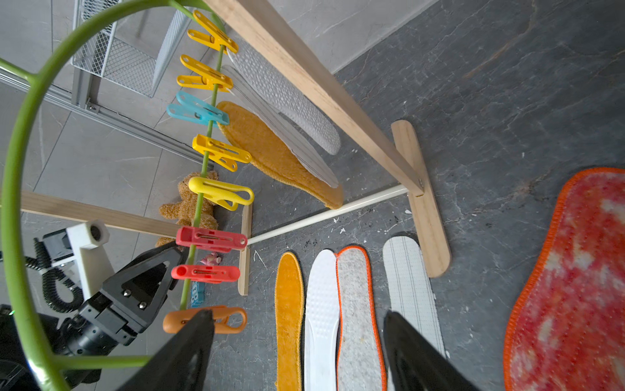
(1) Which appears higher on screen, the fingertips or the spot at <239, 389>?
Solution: The fingertips
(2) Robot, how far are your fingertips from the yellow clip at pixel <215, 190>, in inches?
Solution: Around 6 inches
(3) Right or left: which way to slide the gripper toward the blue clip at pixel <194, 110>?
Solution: Left
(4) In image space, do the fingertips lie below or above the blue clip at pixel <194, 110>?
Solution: Below
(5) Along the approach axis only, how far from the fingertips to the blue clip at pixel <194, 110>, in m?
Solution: Around 0.16 metres
